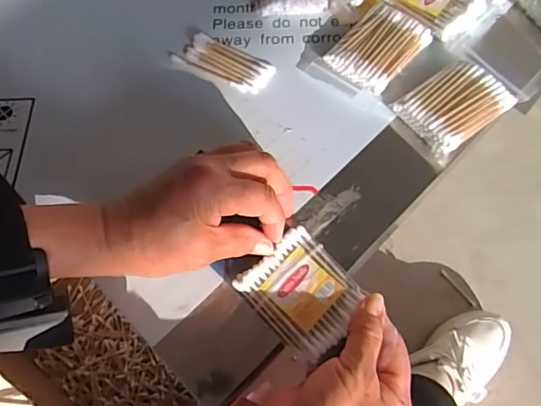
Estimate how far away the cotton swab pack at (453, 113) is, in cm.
38.3
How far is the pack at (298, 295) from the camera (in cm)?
32.9
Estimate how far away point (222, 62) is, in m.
0.408
